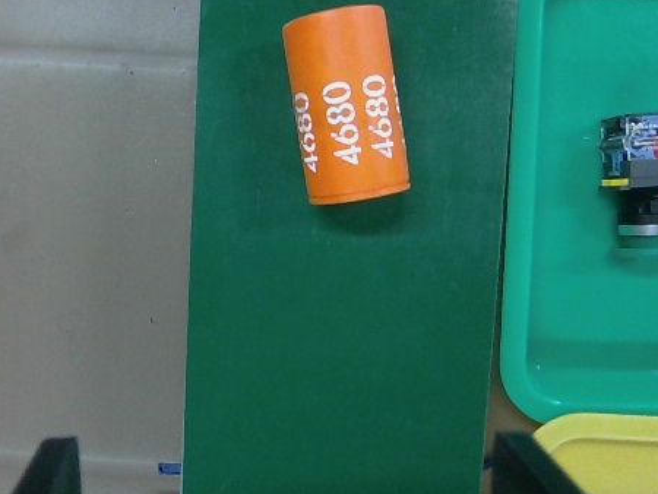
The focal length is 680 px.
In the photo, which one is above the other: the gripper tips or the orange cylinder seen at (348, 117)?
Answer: The orange cylinder seen at (348, 117)
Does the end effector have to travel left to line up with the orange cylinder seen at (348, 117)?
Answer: No
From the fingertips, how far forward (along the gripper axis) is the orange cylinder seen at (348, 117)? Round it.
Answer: About 14 cm
